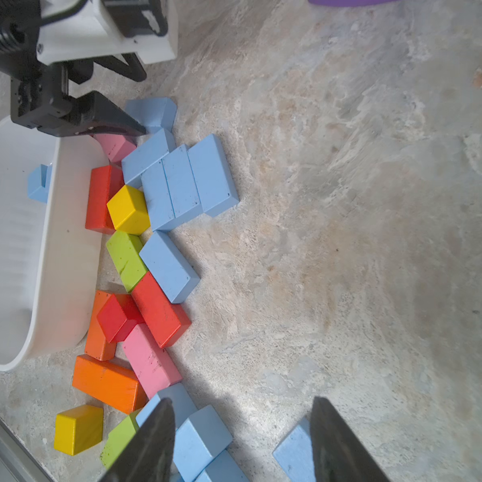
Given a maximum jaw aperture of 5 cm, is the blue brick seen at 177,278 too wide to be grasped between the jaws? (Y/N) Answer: N
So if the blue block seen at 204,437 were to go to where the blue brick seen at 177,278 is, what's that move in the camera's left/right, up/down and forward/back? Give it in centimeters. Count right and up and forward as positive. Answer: (-2.9, 10.2, 4.2)
